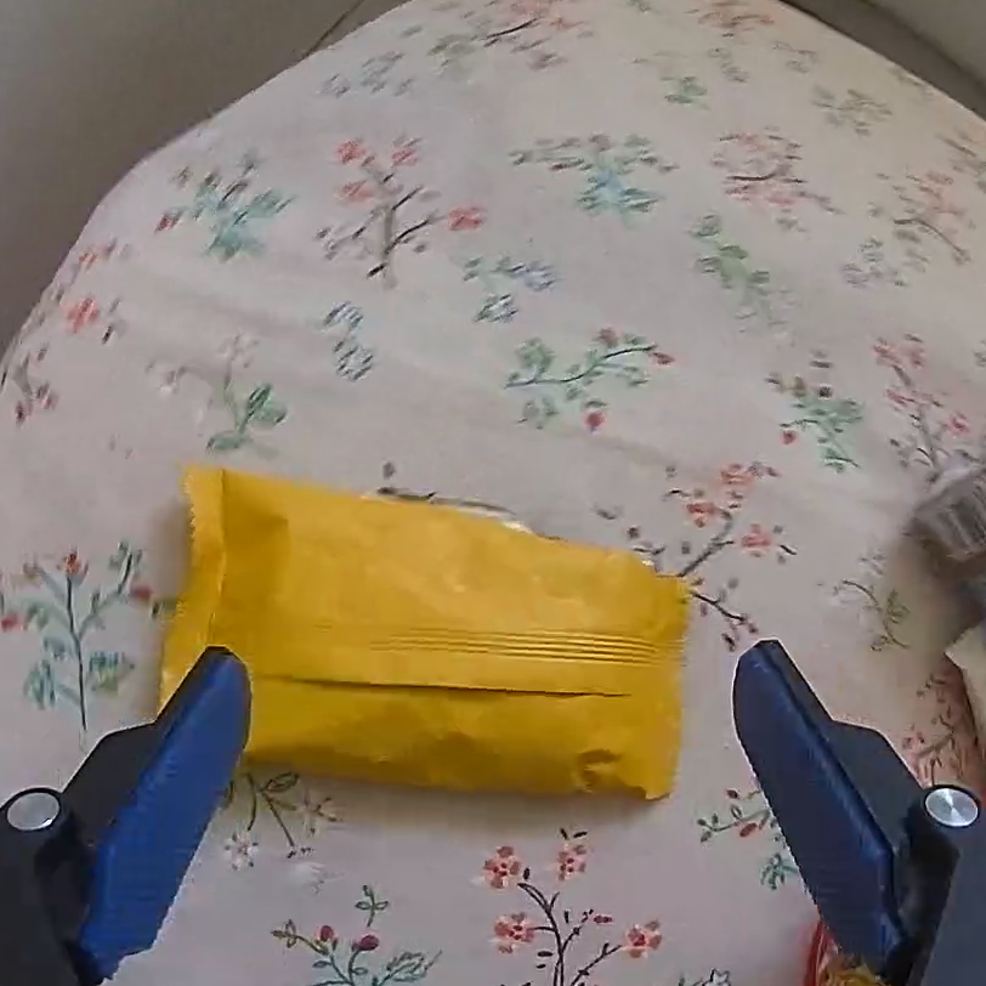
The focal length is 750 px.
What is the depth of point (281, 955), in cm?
14.8
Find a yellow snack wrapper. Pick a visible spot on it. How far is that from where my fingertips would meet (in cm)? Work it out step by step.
Where the fingertips would meet: at (492, 660), depth ≈ 13.1 cm
Yellow snack wrapper: at (408, 645), depth ≈ 16.2 cm
Forward = object depth − fingertip depth = 16.2 − 13.1 = 3.1 cm
Right of the fingertips ≈ -1.9 cm
Down from the fingertips ≈ 0.5 cm
Total distance = √(forward² + right² + down²) = √(3.1² + (-1.9)² + 0.5²) = 3.7 cm
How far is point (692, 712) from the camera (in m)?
0.192
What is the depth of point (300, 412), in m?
0.194
